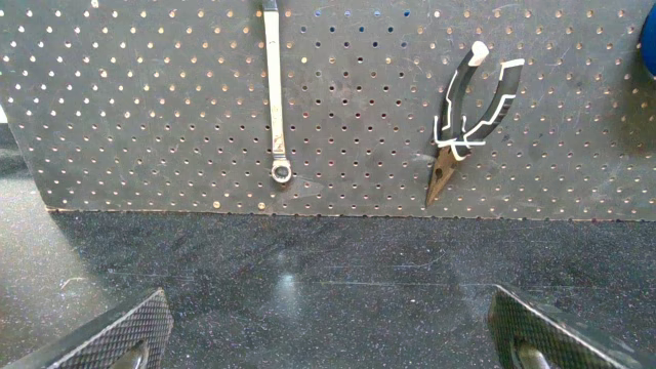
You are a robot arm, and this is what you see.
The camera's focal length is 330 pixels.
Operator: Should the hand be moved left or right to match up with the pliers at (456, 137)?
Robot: right
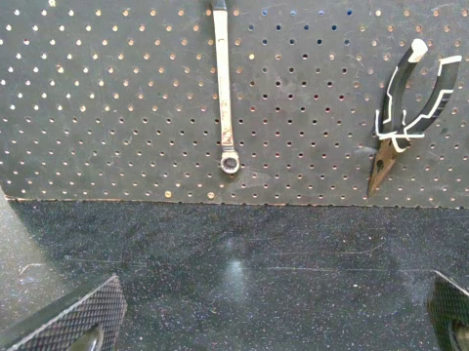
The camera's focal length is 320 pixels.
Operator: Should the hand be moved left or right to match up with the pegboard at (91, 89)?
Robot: left
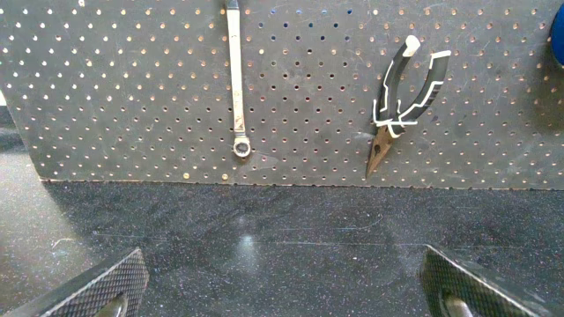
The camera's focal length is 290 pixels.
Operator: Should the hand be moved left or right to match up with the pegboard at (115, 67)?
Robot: left
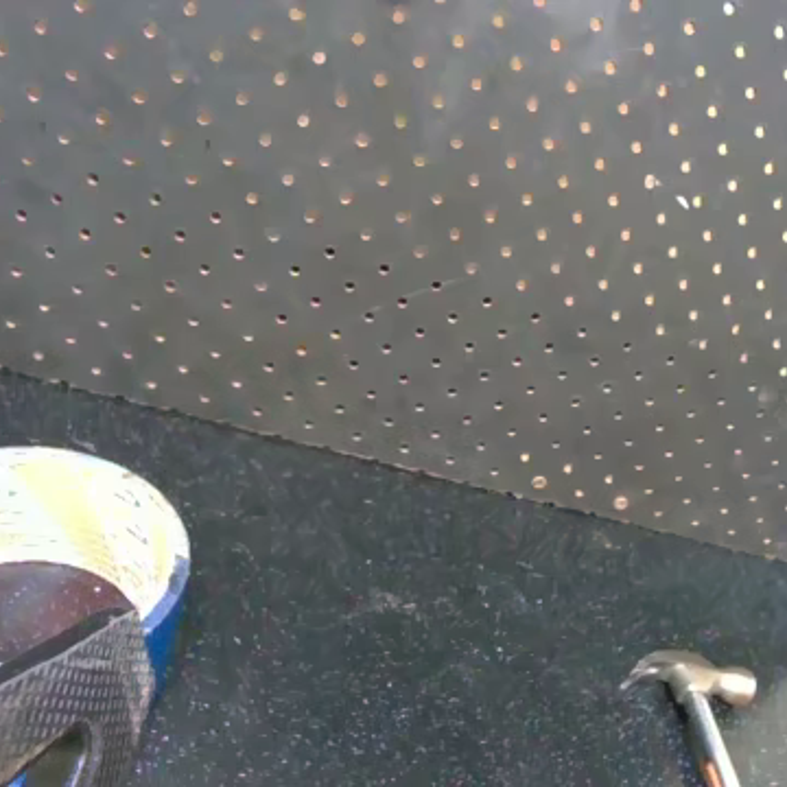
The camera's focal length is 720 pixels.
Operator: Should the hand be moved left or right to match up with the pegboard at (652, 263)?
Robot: right
